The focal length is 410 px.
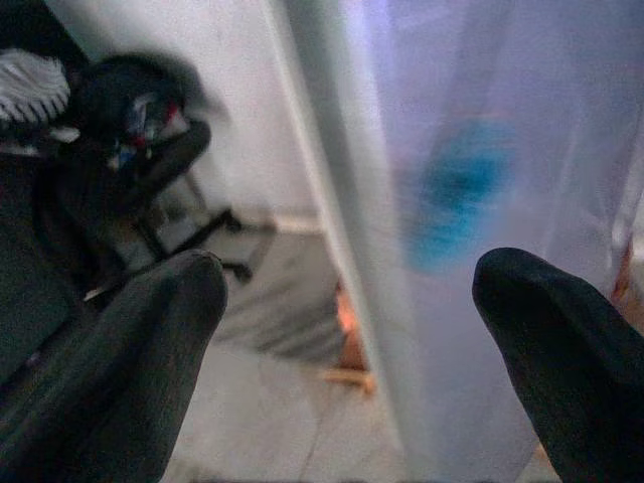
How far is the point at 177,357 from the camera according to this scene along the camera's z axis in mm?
78

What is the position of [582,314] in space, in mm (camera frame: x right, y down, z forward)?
(43, 12, 68)

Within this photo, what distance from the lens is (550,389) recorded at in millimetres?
75

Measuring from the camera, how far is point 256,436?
2.918 ft

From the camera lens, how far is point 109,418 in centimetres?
5.8

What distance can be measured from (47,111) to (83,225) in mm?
244

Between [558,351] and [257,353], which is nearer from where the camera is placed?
[558,351]

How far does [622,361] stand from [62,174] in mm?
957

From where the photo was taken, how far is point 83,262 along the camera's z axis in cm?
85.4

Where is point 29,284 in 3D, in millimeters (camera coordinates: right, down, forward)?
(-587, 83, 811)

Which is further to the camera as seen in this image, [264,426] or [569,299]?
[264,426]

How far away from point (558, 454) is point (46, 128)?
0.989 m

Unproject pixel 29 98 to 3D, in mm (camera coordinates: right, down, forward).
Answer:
(-586, -288, 809)

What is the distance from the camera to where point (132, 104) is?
98.1 centimetres

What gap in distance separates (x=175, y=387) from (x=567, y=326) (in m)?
0.071

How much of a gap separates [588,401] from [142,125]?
1.080 meters

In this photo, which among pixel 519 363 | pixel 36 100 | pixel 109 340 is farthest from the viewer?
pixel 36 100

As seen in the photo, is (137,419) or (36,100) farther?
(36,100)

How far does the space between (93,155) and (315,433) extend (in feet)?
2.434

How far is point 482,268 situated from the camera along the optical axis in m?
0.100

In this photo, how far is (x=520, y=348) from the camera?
0.085m

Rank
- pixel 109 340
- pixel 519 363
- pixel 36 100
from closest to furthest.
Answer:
pixel 109 340, pixel 519 363, pixel 36 100

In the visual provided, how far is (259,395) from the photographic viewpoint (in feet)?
3.132
